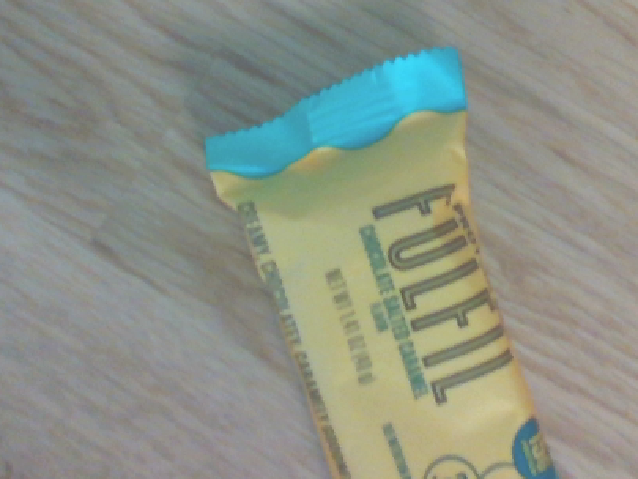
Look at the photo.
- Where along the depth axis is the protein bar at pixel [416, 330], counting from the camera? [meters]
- Approximately 0.192 meters
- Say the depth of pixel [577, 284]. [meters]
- Approximately 0.219 meters
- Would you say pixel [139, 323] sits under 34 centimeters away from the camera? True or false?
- True
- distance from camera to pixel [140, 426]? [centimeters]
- Approximately 20.5 centimeters
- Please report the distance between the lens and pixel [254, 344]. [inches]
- Approximately 8.2 inches
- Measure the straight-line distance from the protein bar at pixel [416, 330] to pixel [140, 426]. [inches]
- Approximately 2.5 inches
